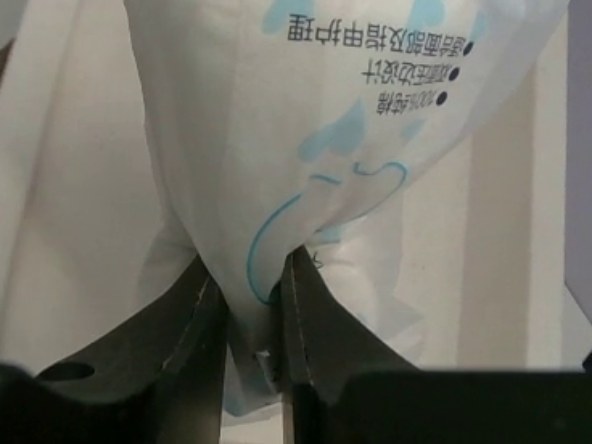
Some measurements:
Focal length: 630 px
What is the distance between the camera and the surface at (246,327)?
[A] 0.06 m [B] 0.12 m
B
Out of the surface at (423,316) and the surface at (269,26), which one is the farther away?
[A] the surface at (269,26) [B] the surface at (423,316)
B
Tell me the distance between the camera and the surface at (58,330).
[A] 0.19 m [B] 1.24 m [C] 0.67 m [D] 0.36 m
A
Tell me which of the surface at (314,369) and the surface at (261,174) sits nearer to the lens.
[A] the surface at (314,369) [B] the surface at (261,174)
A
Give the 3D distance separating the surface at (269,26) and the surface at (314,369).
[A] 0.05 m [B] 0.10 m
A
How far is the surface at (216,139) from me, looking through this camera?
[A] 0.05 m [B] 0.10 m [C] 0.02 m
B
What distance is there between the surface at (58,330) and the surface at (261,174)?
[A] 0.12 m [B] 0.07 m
A
